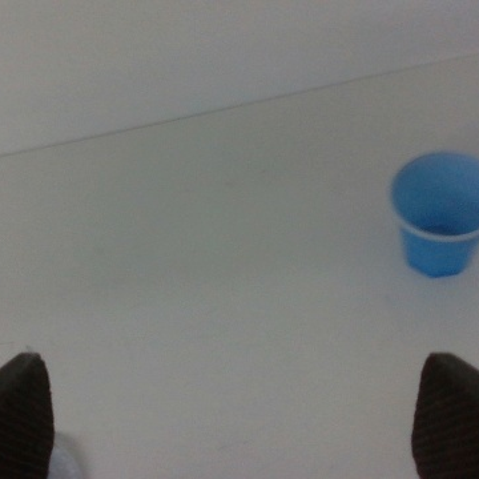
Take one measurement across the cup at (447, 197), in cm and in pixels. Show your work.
True size ≈ 8.3 cm
Edge pixels: (436, 151), (465, 266)
Size in pixels = √((465 − 436)² + (266 − 151)²) = 119 px
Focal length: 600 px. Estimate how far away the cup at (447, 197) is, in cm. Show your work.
Distance from the camera = focal length × true size / size in pixels = 600 × 8.3 / 119 = 41.8 cm
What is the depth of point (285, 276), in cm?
47.3
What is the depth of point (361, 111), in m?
0.541
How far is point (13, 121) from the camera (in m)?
0.587
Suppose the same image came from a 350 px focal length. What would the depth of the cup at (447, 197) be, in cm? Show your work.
Distance from the camera = focal length × true size / size in pixels = 350 × 8.3 / 119 = 24.4 cm
